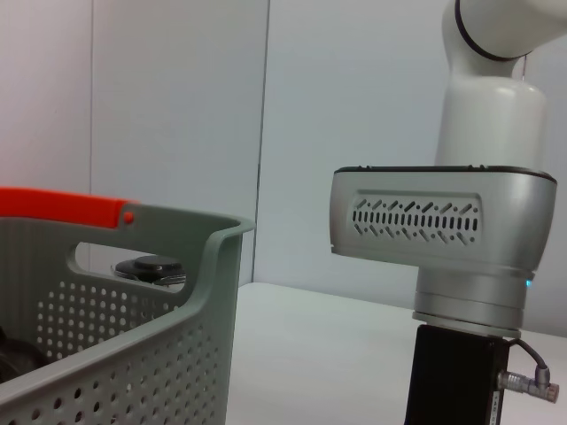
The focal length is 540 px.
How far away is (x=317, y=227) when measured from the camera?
87.6 cm

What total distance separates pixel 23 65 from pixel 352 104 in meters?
0.49

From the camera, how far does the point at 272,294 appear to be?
2.796 feet

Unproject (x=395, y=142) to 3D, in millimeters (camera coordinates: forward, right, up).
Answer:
(818, 178, 111)

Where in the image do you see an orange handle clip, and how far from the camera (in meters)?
[63,208], 0.438 meters

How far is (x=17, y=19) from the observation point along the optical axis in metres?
0.46

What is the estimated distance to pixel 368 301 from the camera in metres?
0.86

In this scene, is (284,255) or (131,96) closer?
(131,96)

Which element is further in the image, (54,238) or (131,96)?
(131,96)

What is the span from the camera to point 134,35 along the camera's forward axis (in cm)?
58.6

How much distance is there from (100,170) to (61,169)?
51mm

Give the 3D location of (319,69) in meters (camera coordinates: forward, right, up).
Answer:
(0.840, 0.065, 0.227)

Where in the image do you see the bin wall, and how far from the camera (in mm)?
(134, 354), 245 mm

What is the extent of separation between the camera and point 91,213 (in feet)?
1.41

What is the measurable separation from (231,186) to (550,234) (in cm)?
46.0

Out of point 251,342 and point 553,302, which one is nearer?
point 251,342

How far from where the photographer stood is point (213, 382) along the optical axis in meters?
0.33

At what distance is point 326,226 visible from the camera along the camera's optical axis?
0.87 m

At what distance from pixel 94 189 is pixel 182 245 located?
0.692 ft
